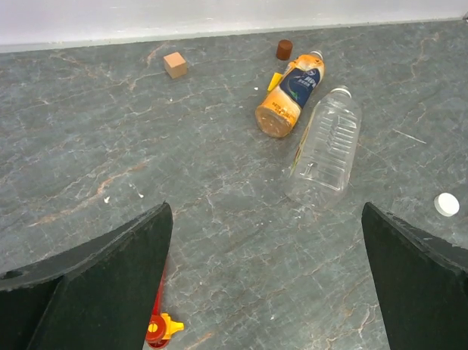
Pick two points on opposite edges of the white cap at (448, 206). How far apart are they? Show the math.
Actual size ≈ 3.9 cm
Endpoints: (440, 194), (453, 214)
Size in pixels = sqrt((453 - 440)^2 + (214 - 194)^2) = 24 px
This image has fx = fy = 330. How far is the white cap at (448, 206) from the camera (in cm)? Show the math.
Depth = focal length * actual size / size in pixels = 330 * 3.9 / 24 = 53.6 cm
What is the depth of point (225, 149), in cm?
54.7
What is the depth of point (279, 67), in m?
0.657
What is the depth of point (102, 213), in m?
0.463
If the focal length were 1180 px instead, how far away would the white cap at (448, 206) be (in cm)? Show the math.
Depth = focal length * actual size / size in pixels = 1180 * 3.9 / 24 = 191.8 cm
